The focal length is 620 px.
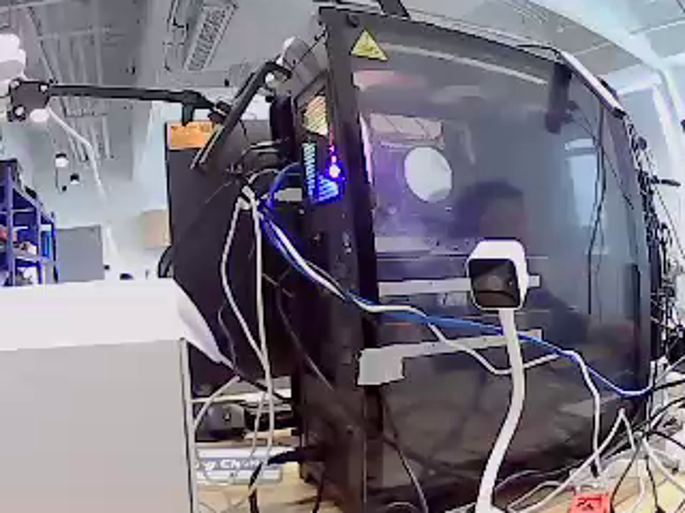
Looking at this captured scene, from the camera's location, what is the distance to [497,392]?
55.4cm

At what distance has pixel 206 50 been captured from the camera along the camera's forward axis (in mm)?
5207

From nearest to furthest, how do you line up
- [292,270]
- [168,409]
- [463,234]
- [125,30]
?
[168,409] → [463,234] → [292,270] → [125,30]

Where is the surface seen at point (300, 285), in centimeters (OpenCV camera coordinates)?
(-4.3, 3.0, 62.3)

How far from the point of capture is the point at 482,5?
4.333m

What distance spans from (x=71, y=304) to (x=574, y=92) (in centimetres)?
62.4

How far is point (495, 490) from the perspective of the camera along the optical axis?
0.546 metres

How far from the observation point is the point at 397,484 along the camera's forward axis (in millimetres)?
510

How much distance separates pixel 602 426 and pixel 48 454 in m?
0.604

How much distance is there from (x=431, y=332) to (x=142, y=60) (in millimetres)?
5280

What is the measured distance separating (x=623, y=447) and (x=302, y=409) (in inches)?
16.85

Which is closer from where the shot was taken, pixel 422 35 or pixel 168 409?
pixel 168 409

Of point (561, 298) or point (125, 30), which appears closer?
point (561, 298)

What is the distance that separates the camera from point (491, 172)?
22.29 inches

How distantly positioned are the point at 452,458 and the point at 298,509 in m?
0.172

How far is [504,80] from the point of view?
58.6 cm

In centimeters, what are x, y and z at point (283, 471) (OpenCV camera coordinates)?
(-6.7, 26.0, 70.5)

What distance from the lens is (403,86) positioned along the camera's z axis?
537 millimetres

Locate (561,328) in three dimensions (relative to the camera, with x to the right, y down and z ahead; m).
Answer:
(0.247, 0.066, 0.593)

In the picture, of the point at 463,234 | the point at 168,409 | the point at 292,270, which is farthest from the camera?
the point at 292,270

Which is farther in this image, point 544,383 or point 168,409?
point 544,383

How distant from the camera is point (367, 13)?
534 millimetres

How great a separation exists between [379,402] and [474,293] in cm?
12.4
